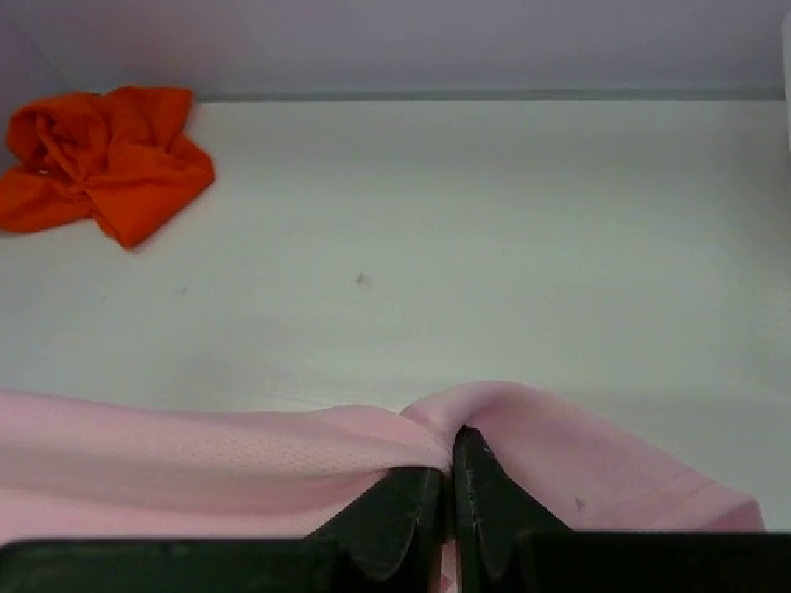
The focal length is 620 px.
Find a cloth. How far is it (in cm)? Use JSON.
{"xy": [112, 161], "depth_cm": 68.5}
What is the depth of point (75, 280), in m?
0.667
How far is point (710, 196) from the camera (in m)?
0.584
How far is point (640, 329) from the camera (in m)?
0.531
